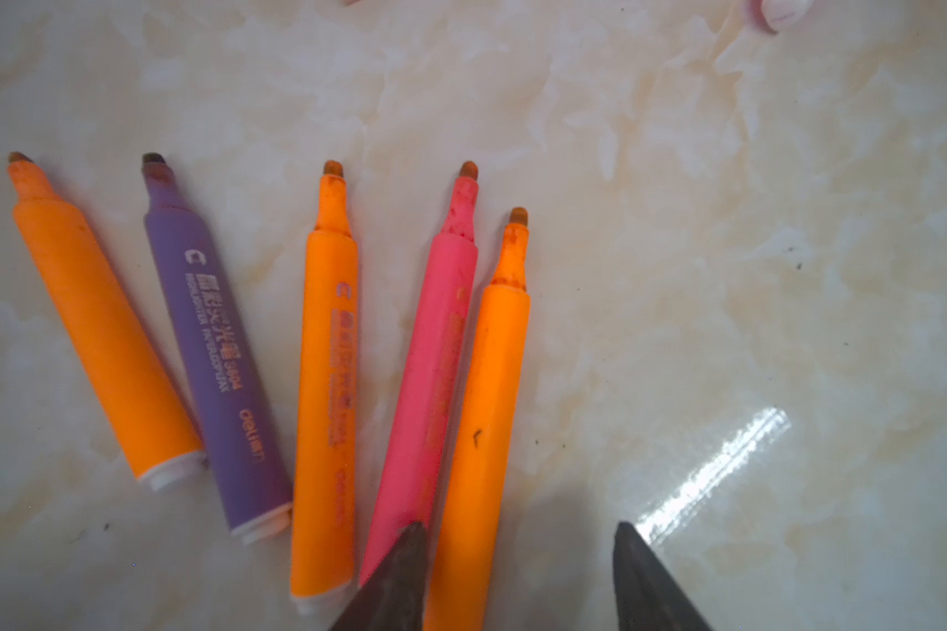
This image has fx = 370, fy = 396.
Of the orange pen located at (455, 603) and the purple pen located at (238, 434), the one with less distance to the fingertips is the orange pen.
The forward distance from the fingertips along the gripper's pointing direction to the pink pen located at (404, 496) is 0.4 in.
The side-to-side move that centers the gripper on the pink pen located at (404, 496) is 1.2 in to the left.
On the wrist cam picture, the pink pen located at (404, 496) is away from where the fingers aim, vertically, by 0.2 in up.
